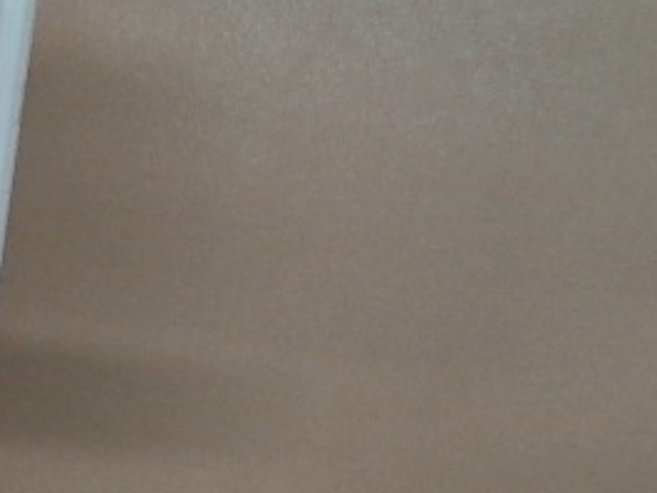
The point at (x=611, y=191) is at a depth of 12.7 inches.
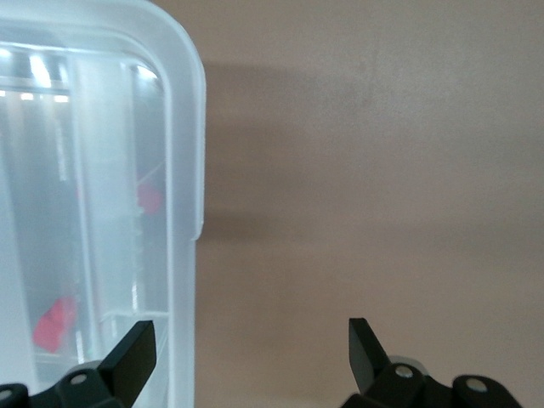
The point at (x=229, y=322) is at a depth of 15.2 inches.
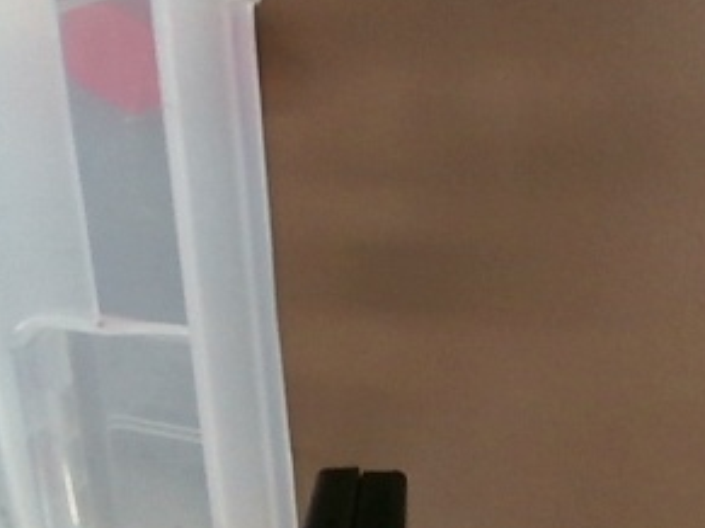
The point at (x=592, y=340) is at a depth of 12.3 inches.
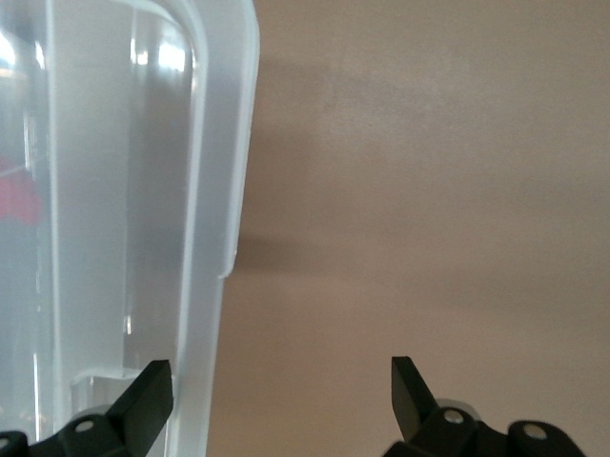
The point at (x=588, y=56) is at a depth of 11.0 inches.
